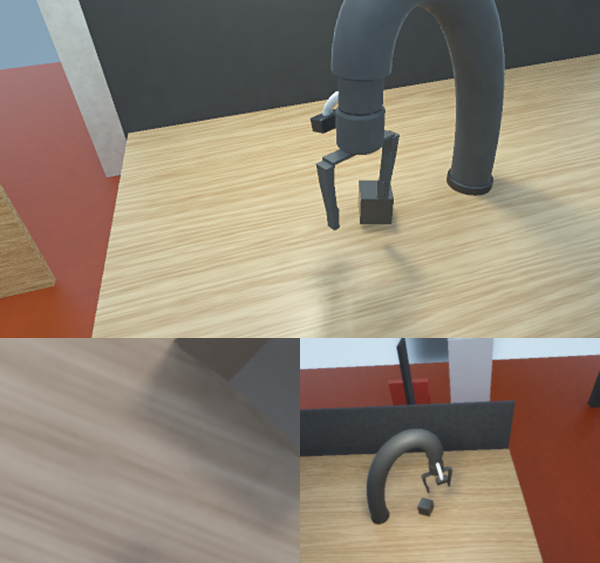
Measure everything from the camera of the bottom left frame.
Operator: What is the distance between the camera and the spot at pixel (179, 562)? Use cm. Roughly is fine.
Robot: Approximately 23 cm.
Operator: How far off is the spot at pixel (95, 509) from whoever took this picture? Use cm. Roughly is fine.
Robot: Approximately 22 cm.
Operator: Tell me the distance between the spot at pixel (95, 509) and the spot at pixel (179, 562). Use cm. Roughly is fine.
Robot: Approximately 3 cm.
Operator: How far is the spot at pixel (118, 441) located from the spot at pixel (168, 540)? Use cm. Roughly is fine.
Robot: Approximately 4 cm.
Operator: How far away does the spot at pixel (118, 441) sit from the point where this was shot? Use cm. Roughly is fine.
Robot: Approximately 22 cm.
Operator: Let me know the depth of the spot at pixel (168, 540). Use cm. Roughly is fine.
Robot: Approximately 23 cm.
